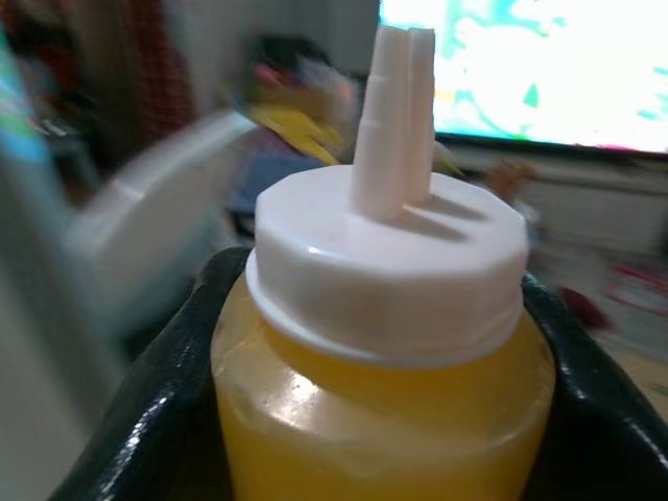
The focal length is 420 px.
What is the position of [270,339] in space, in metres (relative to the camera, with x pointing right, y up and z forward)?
(-0.009, -0.013, 0.059)

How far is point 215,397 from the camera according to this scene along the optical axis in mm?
57

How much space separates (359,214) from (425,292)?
14 millimetres

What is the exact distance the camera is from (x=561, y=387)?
61mm

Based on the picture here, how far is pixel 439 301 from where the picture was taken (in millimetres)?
56

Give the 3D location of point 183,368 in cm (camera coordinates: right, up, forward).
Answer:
(-2.0, -1.7, 5.6)

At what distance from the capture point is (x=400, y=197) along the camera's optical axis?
0.199 ft

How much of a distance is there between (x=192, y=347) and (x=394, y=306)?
0.094ft

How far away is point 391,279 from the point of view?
0.178ft

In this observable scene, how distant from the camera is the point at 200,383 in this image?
56 millimetres

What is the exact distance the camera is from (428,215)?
6.2 cm

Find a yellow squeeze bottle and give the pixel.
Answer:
(381, 346)

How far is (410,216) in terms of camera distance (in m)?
0.062
